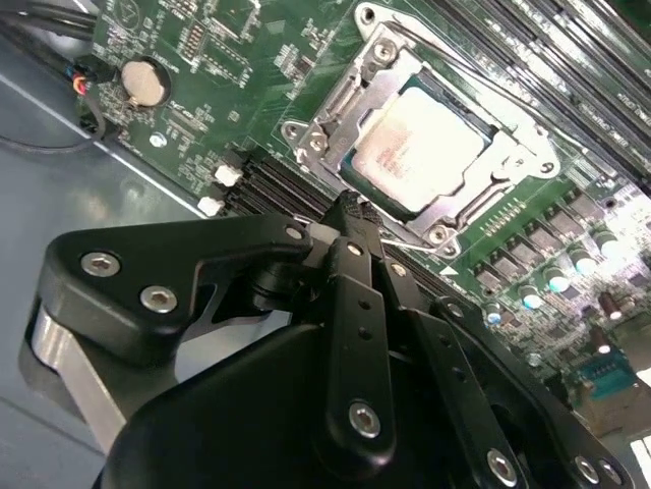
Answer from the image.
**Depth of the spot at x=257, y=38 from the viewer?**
6.4 inches.

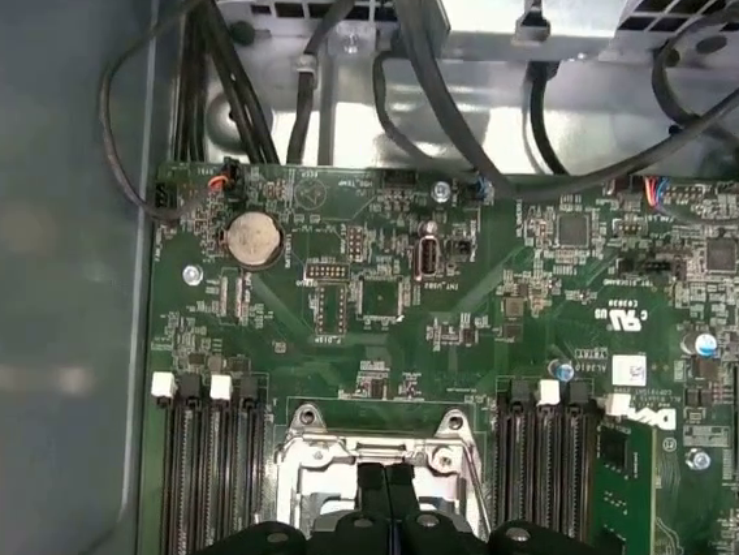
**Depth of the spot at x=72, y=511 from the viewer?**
5.9 inches.

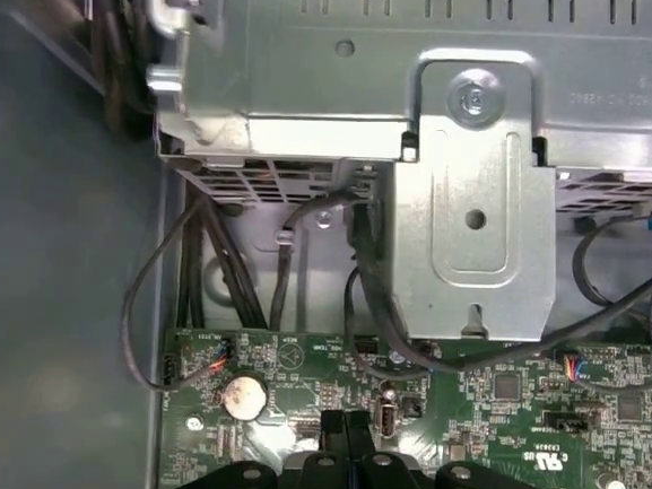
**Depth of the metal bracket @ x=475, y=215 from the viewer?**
5.3 inches.

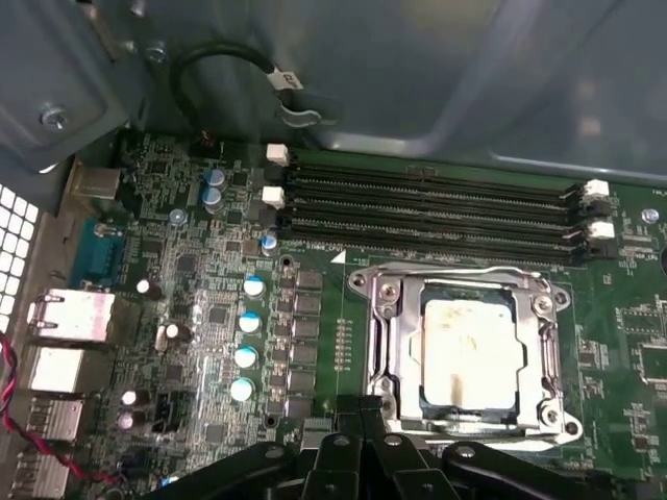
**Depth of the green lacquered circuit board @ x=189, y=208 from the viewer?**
7.2 inches.

